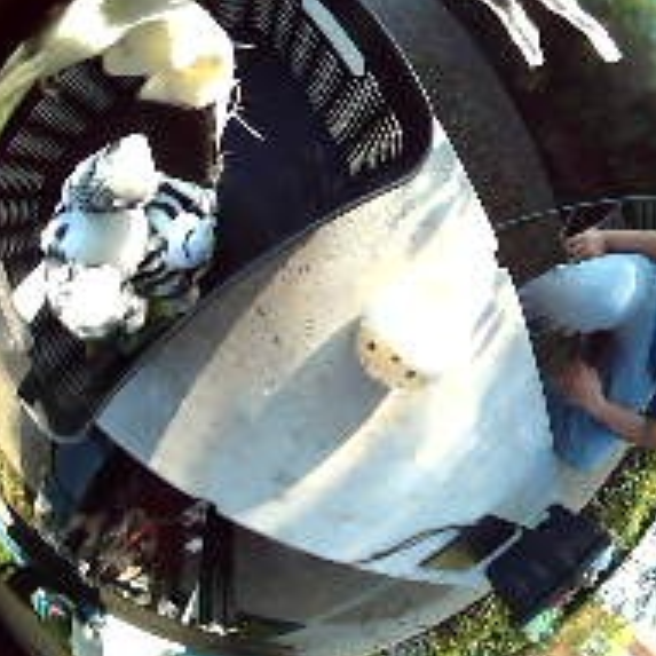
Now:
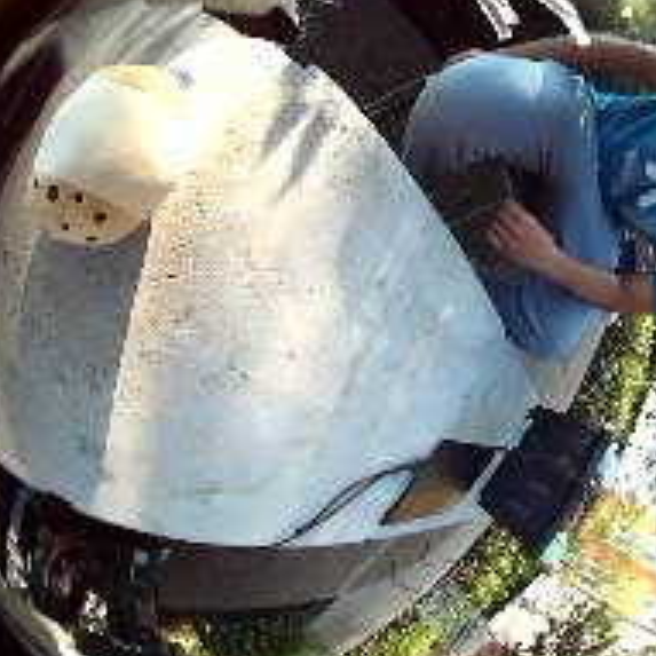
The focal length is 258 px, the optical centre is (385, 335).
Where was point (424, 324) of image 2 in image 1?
[507, 436]
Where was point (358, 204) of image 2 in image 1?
[503, 367]
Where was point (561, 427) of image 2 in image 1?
[572, 524]
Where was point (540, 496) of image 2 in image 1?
[538, 576]
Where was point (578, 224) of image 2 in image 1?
[625, 378]
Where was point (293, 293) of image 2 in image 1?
[456, 414]
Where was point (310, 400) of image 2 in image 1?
[434, 472]
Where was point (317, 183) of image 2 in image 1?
[488, 355]
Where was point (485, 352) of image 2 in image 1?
[536, 458]
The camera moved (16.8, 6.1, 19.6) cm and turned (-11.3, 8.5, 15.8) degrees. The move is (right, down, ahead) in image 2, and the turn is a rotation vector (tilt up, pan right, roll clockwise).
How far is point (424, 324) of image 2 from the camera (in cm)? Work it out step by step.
In image 1: (507, 436)
Lens distortion: too large to triangulate
Depth ≈ 37.4 cm
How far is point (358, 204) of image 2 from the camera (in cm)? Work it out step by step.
In image 1: (503, 367)
Lens distortion: too large to triangulate
Depth ≈ 26.2 cm
